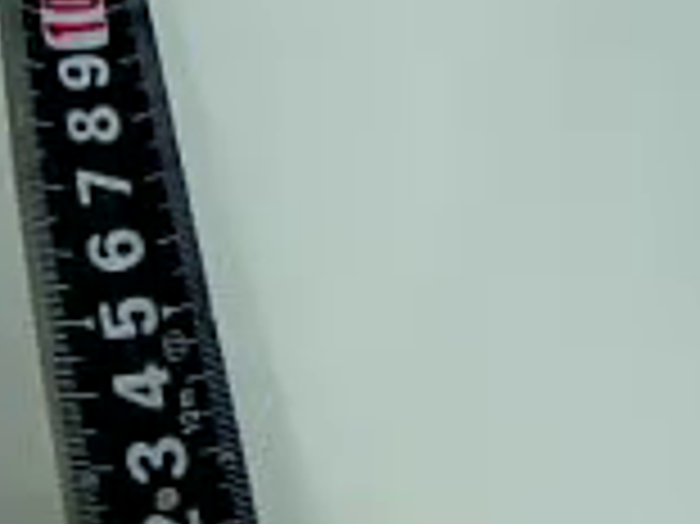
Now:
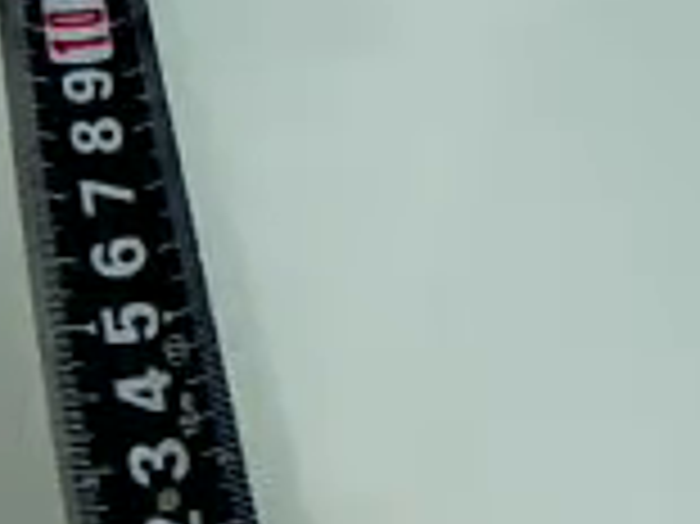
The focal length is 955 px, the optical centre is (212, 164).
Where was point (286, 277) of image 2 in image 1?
[240, 36]
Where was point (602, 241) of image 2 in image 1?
[539, 15]
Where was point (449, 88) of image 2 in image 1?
out of view
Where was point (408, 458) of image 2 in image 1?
[354, 198]
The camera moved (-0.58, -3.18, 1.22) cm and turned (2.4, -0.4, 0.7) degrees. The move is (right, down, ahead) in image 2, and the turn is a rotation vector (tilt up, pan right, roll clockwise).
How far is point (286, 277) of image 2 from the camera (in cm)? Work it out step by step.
In image 1: (240, 36)
Lens distortion: small
With the camera's turn undone = (240, 36) rotated by (-2.4, 0.4, -0.7) degrees = (245, 76)
Parallax in y = 76 - 277 = -201 px
Pixels from centre = 76 - 164 = -88 px
Depth = (focal length * move down - pixels from centre * move ahead) / parallax = (955 * (-3.18) - (-88) * 1.22) / (-201) = (-3036.9 - (-107.36)) / (-201) = -2929.54 / (-201) = 14.6 cm
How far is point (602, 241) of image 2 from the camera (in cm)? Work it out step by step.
In image 1: (539, 15)
Lens distortion: too large to triangulate
Depth by eye ~ 14.3 cm
